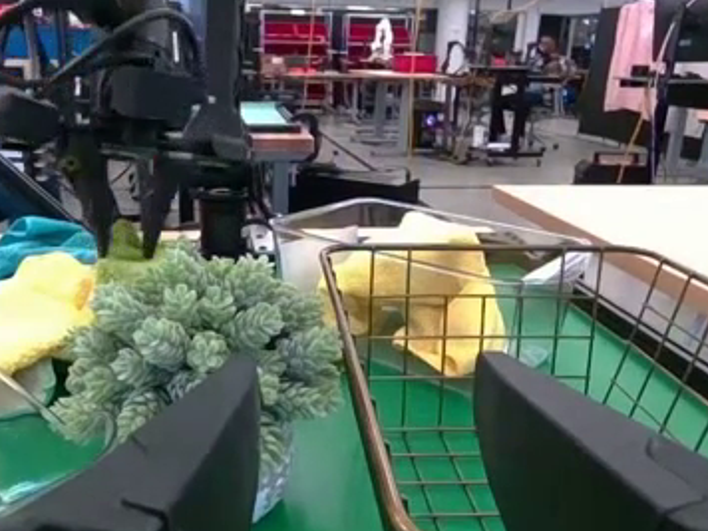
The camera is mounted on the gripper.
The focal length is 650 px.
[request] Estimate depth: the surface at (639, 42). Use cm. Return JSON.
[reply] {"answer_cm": 430.6}
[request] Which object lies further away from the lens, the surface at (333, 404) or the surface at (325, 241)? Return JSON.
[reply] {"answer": "surface at (325, 241)"}
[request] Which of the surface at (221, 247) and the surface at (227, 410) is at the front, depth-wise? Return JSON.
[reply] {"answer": "surface at (227, 410)"}
